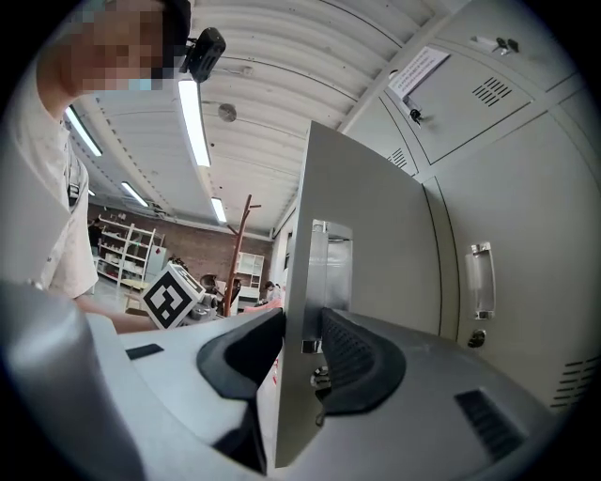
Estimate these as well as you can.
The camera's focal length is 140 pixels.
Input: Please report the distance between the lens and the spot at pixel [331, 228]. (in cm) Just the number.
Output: 12.1
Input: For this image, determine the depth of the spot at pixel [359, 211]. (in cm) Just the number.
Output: 12.8
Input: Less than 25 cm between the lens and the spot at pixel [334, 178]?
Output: yes
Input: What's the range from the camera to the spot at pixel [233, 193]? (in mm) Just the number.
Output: 2923
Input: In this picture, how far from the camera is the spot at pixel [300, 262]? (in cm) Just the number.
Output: 11.2
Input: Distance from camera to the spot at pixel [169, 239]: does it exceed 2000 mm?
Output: yes
